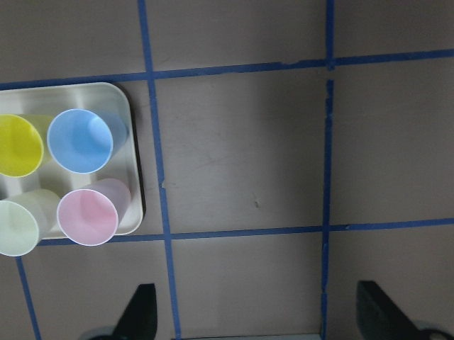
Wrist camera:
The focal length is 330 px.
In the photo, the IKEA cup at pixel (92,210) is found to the left of the gripper.
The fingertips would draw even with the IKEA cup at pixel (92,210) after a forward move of 27.4 cm.
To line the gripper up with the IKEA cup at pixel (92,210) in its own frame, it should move 19.3 cm left and 2.4 cm down.
